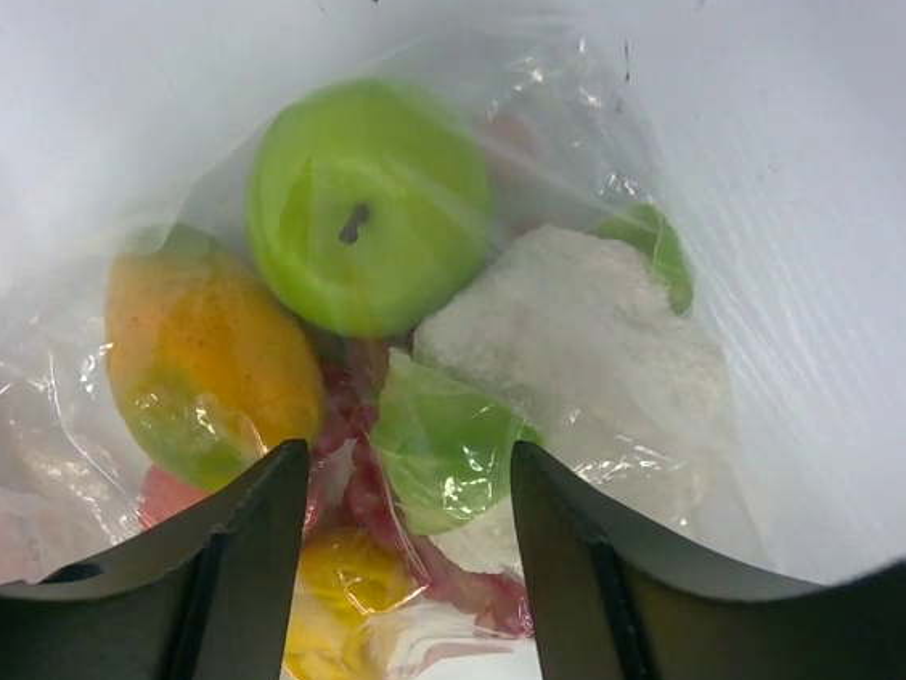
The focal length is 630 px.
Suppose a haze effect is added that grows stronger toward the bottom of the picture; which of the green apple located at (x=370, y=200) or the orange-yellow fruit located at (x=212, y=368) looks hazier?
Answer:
the orange-yellow fruit
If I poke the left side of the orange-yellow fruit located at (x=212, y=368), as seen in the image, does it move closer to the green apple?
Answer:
yes
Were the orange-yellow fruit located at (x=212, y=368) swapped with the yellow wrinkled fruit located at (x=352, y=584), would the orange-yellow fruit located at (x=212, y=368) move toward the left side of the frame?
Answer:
no
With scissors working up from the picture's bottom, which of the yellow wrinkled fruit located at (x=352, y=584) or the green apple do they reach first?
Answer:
the yellow wrinkled fruit
